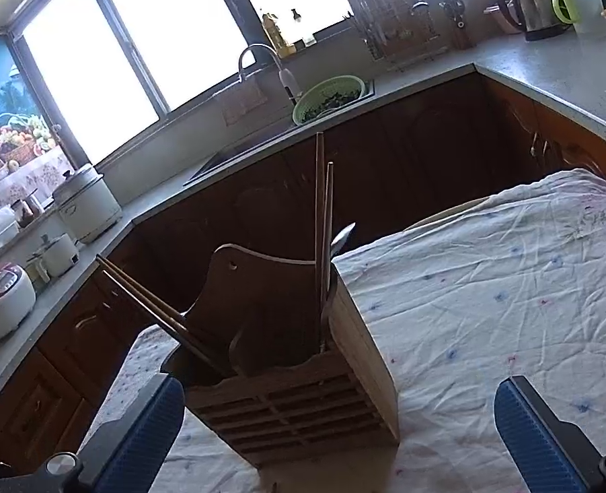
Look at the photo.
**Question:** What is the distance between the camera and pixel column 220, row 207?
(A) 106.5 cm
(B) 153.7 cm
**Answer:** (B) 153.7 cm

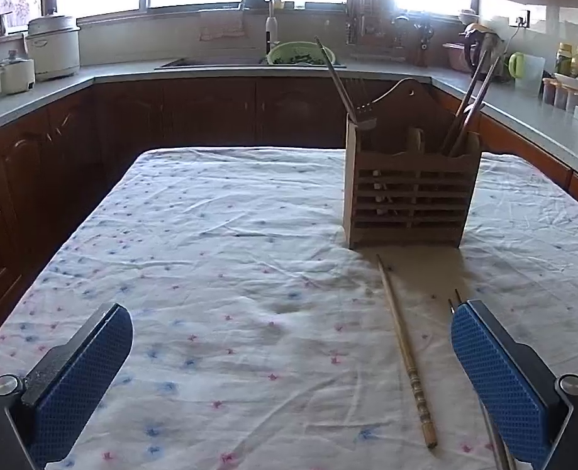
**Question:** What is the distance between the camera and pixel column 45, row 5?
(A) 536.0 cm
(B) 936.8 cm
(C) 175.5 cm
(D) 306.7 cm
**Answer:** (C) 175.5 cm

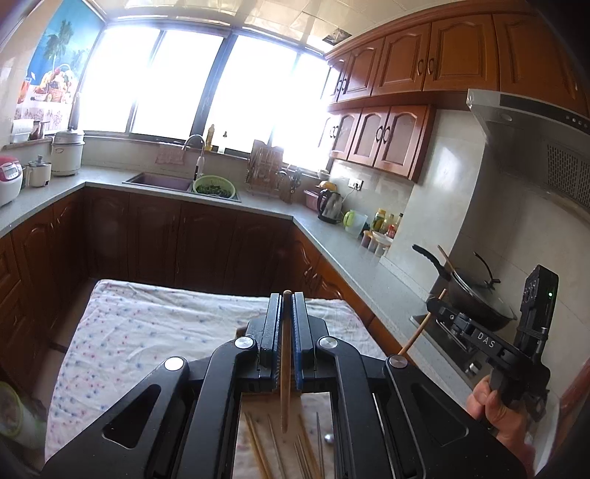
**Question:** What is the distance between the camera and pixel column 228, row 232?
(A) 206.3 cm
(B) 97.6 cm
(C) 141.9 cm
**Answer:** (C) 141.9 cm

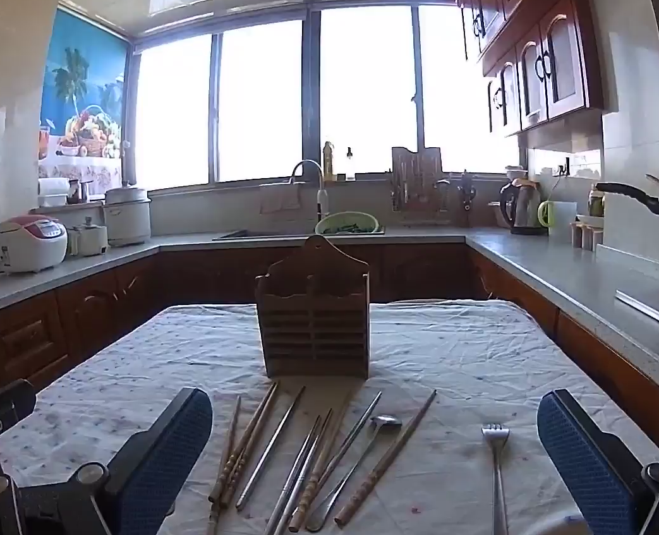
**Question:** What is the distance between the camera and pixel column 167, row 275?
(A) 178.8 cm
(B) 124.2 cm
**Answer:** (A) 178.8 cm

